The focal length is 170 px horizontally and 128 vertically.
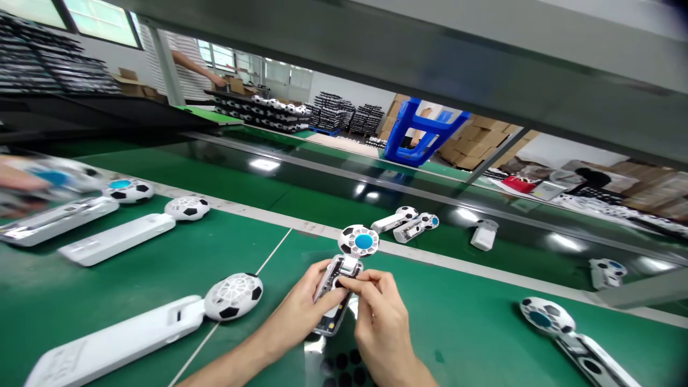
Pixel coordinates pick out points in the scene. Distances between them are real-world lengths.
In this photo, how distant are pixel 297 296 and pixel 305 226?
0.698 feet

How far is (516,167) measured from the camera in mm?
6164

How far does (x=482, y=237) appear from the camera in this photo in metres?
0.50

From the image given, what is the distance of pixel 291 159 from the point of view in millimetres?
732

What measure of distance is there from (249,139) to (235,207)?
3.474 ft

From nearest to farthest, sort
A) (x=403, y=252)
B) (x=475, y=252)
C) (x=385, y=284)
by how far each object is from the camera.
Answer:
1. (x=385, y=284)
2. (x=403, y=252)
3. (x=475, y=252)

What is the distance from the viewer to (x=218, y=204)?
0.39m

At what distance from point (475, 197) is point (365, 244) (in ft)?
4.05

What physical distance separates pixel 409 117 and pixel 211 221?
1.03 metres

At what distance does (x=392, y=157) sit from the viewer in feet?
3.55

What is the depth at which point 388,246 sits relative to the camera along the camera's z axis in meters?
0.41

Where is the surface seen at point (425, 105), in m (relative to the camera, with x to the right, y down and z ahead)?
(0.760, -1.119, 1.662)

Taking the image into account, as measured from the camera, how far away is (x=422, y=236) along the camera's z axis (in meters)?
0.50

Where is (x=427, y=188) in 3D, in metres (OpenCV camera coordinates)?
(0.539, -0.023, 1.149)

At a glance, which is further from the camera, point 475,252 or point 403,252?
point 475,252

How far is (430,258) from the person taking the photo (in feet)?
1.31

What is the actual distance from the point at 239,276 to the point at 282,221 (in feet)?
0.59

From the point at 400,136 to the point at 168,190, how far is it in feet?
3.43

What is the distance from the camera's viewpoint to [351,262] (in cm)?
24.4

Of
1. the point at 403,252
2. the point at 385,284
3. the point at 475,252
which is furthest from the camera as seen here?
the point at 475,252

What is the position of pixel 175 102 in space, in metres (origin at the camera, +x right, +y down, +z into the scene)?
(-1.000, -0.670, 0.958)

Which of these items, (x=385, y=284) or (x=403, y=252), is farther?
(x=403, y=252)
